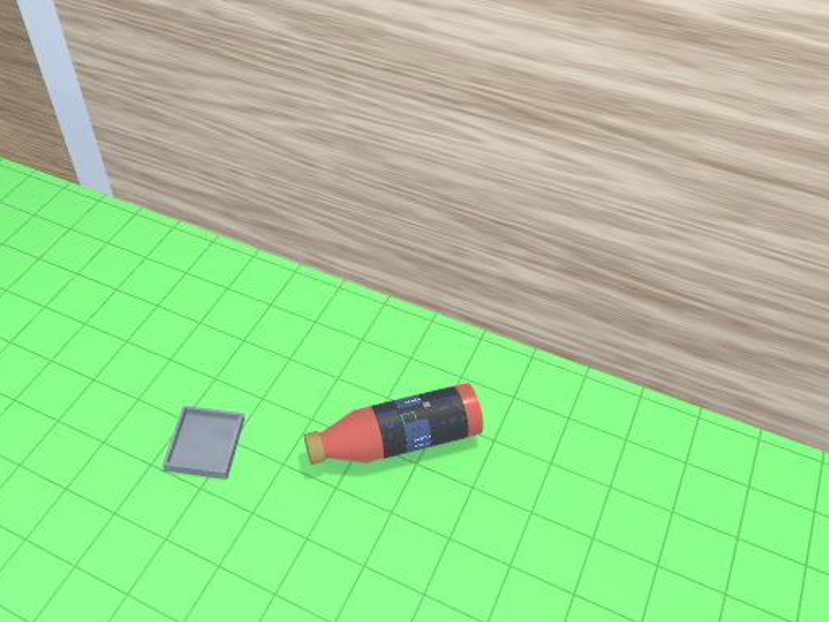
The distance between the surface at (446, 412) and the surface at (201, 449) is 240 millimetres.
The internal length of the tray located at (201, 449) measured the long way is 63 millimetres.
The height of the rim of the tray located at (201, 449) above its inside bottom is 9 millimetres.
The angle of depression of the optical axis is 49°.
